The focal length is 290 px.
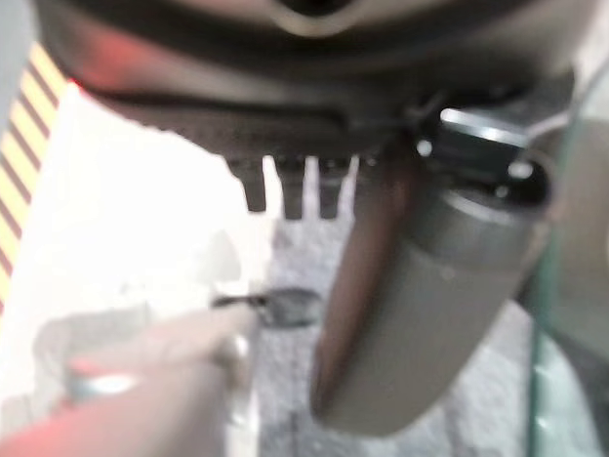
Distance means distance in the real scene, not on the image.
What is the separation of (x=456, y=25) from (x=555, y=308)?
167 mm

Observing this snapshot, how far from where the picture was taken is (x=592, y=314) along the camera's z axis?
163 millimetres

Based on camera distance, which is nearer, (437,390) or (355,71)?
(355,71)

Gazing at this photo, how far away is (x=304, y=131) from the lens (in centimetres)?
6.1

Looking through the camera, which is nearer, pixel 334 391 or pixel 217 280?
pixel 334 391

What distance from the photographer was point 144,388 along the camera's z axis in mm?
124

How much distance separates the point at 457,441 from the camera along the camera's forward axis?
1.568 ft

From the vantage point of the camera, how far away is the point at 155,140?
1.890ft

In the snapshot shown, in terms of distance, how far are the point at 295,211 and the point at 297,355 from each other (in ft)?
1.215

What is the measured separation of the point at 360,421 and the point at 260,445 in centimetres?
47.9

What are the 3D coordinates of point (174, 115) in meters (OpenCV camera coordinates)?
(-0.025, -0.022, 0.060)

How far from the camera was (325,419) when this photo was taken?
0.091 meters

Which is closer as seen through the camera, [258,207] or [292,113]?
[292,113]

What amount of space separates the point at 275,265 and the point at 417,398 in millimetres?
454

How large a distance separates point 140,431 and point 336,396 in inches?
2.74

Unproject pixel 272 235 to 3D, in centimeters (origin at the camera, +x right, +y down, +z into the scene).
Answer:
(-5.7, 1.4, 53.3)

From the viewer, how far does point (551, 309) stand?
0.134 metres

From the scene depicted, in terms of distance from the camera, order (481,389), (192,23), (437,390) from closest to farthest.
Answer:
(192,23) → (437,390) → (481,389)

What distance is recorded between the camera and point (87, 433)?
0.300 feet

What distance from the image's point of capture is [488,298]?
0.055 meters

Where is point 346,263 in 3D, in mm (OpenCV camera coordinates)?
(11, 9, 74)

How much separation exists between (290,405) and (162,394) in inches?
16.31

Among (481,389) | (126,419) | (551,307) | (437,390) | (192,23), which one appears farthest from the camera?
(481,389)
